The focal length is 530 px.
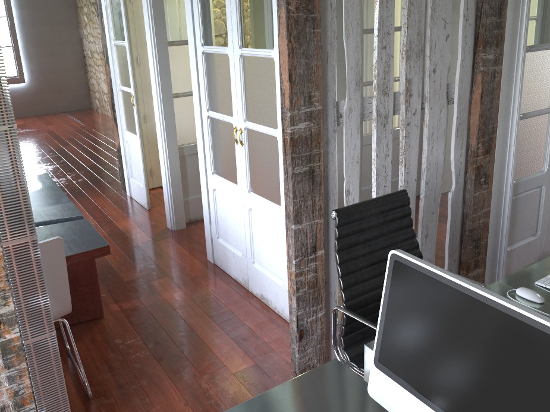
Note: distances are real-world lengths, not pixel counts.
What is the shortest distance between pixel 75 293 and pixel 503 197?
107 inches

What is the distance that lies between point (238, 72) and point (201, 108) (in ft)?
2.06

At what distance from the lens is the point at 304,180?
93.5 inches

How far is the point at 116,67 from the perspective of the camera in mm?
5036

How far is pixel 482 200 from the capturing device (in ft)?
10.4

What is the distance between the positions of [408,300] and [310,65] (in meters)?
1.24

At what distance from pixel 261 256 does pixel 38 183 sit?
6.04 ft

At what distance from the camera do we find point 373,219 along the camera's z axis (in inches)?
88.7

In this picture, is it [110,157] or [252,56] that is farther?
[110,157]

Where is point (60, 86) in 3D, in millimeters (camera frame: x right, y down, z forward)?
(-4450, -2488, 10750)

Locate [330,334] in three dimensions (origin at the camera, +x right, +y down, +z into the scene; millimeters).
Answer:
(292, 672, 2808)

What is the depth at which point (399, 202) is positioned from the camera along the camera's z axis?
2.32 m

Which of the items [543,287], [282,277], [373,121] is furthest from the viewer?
[282,277]

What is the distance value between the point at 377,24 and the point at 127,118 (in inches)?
131

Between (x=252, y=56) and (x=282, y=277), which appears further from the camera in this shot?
(x=282, y=277)

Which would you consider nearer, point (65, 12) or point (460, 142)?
point (460, 142)

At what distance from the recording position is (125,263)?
13.4ft

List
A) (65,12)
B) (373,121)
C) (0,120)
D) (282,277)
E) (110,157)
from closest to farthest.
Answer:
(0,120)
(373,121)
(282,277)
(110,157)
(65,12)

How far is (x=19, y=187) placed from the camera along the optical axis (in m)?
1.79

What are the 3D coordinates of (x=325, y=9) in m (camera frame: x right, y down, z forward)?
(0.22, -0.85, 2.23)

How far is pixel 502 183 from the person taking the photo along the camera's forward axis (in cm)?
323

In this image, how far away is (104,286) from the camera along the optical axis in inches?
148

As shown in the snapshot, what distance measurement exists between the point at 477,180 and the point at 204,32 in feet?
6.33
